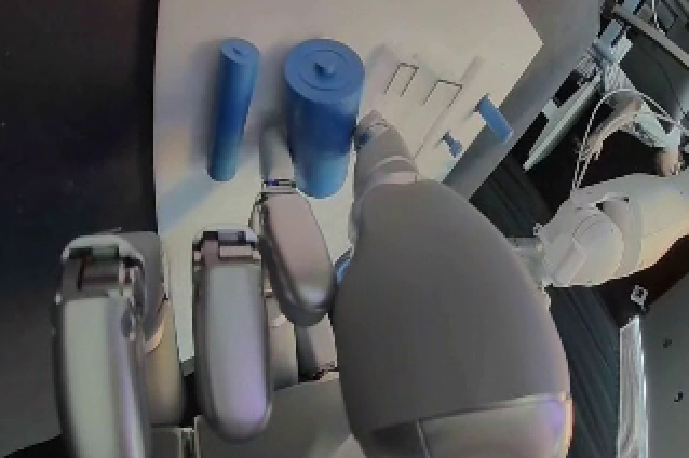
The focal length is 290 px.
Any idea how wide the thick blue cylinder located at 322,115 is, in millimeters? 28 millimeters
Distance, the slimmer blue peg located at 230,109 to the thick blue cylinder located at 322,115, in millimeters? 34 millimeters
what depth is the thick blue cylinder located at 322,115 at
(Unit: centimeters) 10.5 centimeters
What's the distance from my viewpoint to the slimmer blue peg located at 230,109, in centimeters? 9.8 centimeters
